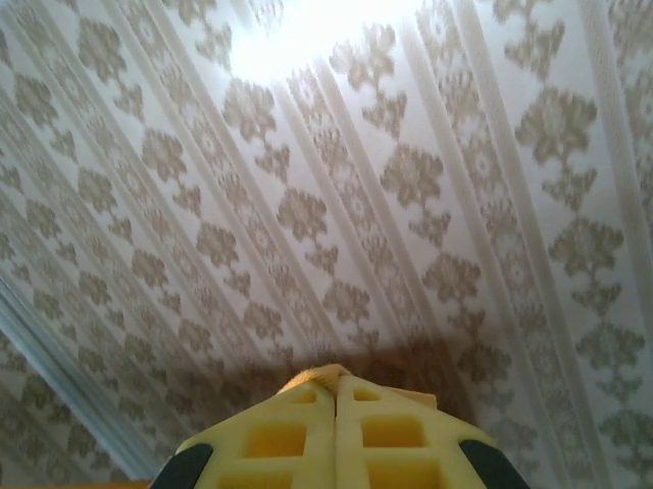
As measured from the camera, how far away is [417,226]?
1.487 feet

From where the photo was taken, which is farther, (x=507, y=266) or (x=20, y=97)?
(x=20, y=97)

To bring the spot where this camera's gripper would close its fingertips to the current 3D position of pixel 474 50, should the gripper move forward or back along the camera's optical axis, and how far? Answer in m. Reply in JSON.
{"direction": "forward", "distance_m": 0.265}

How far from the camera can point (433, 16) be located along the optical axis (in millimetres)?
355

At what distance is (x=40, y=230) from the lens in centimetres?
63.7

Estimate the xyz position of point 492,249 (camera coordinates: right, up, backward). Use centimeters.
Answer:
(18.1, -0.5, -44.1)

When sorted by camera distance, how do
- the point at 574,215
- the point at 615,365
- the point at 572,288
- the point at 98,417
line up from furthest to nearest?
the point at 98,417 > the point at 615,365 > the point at 572,288 > the point at 574,215

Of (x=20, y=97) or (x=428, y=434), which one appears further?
(x=20, y=97)

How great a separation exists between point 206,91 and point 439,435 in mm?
463

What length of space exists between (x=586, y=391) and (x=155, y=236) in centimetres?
60.8

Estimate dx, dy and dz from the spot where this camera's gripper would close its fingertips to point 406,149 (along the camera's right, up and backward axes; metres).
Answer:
(0.080, 0.135, -0.324)

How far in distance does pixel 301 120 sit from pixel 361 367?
35.4cm

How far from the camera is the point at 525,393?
20.35 inches

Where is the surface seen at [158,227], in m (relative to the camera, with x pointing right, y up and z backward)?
(-0.243, 0.024, -0.565)

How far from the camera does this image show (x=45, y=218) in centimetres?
62.2

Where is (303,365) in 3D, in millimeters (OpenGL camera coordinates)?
(-40, -186, -611)

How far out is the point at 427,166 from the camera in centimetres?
41.9

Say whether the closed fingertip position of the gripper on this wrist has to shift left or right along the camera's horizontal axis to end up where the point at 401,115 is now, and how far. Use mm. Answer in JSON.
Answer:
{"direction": "right", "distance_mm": 72}

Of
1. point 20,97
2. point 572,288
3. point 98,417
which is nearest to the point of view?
point 572,288

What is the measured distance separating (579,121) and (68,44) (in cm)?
56.4

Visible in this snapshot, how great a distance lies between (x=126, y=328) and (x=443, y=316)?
54.1cm

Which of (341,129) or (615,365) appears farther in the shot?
(615,365)

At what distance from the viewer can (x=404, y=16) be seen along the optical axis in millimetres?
362

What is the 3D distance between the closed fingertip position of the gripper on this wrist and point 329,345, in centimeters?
49.7

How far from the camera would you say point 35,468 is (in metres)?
0.726

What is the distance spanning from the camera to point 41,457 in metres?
0.738

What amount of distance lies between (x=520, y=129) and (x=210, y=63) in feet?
1.082
